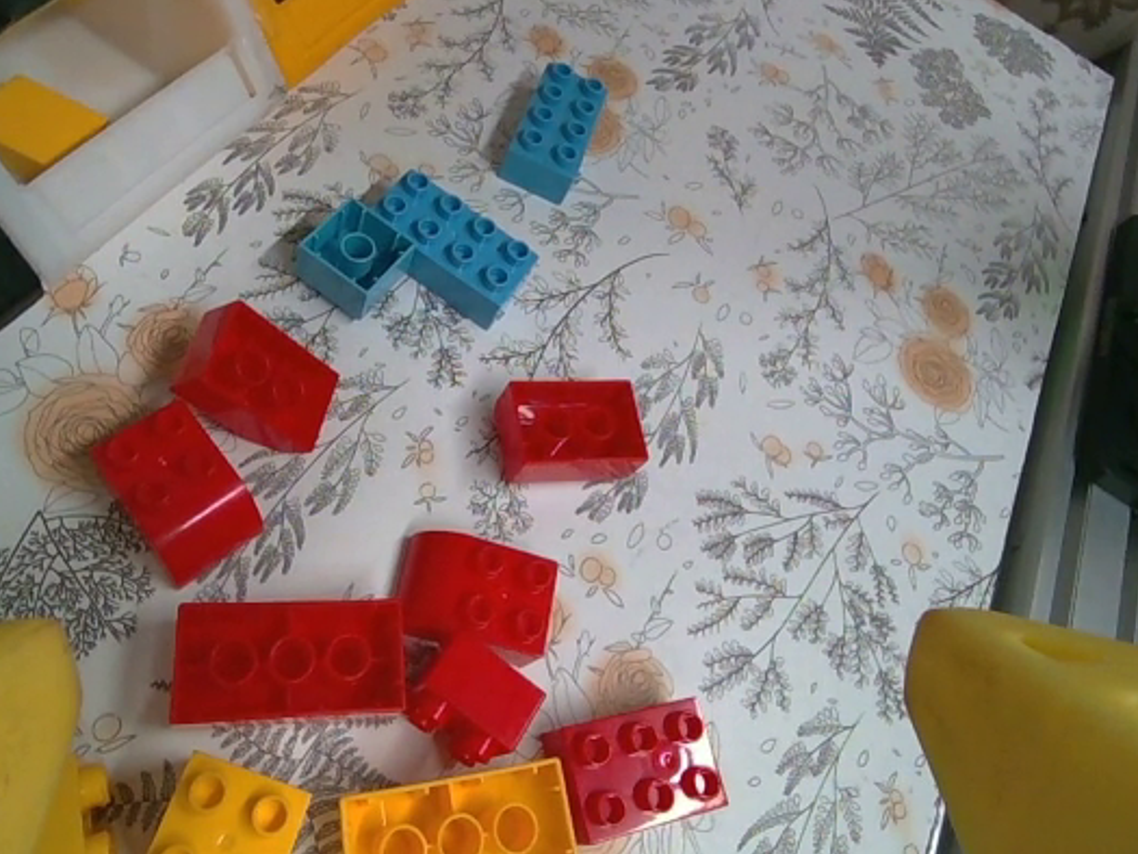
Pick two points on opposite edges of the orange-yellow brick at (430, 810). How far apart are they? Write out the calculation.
Real size ≈ 6.4 cm
Opposite edges: (341, 810), (568, 810)
Apparent size = 568 − 341 = 227 px
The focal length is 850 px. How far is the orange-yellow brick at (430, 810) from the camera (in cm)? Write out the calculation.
Distance from the camera = focal length × real size ÷ apparent size = 850 × 6.4 ÷ 227 = 24.0 cm
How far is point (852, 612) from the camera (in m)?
0.32
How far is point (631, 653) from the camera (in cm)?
28.8
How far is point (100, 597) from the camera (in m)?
0.25
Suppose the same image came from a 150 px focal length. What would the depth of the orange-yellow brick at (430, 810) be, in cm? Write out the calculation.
Distance from the camera = focal length × real size ÷ apparent size = 150 × 6.4 ÷ 227 = 4.2 cm
